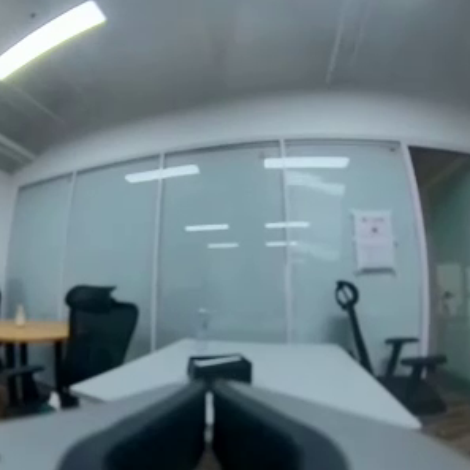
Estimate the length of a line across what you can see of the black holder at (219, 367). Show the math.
Real size: about 21.7 cm
Edge pixels: (187, 367), (252, 367)
Apparent size = 252 - 187 = 65 px
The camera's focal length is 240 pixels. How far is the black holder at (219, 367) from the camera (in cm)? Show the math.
Distance = focal length * real size / apparent size = 240 * 21.7 / 65 = 80.1 cm
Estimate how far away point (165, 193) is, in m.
2.061
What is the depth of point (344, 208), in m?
1.684
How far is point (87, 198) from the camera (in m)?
2.283
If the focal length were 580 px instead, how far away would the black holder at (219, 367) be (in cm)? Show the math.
Distance = focal length * real size / apparent size = 580 * 21.7 / 65 = 193.6 cm
